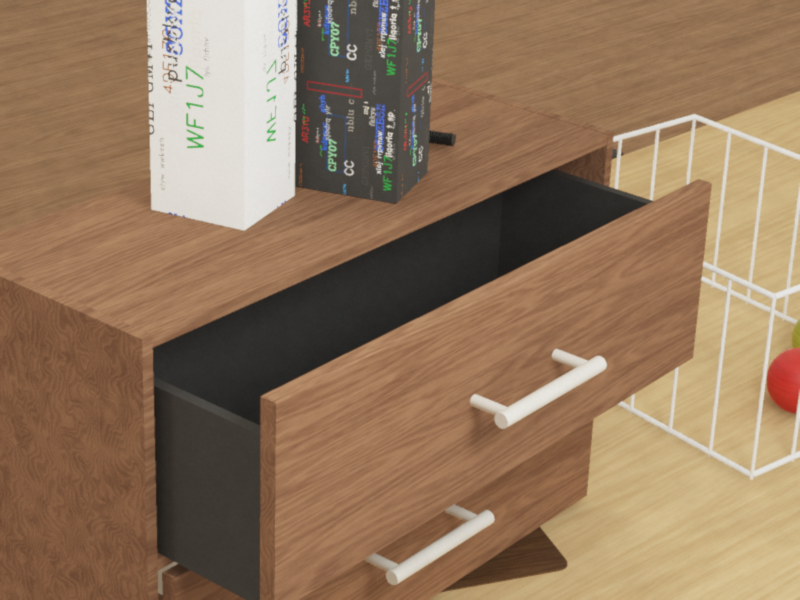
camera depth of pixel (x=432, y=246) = 1.51 metres
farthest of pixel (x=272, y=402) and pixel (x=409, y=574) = pixel (x=409, y=574)
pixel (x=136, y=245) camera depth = 1.28 metres
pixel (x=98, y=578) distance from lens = 1.27 metres
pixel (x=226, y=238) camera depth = 1.30 metres
